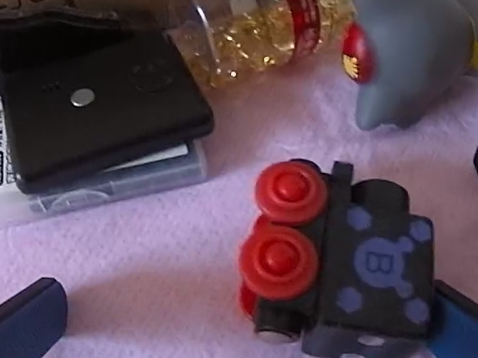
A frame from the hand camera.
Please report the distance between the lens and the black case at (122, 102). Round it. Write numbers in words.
seventeen centimetres

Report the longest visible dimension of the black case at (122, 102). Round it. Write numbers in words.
seven centimetres

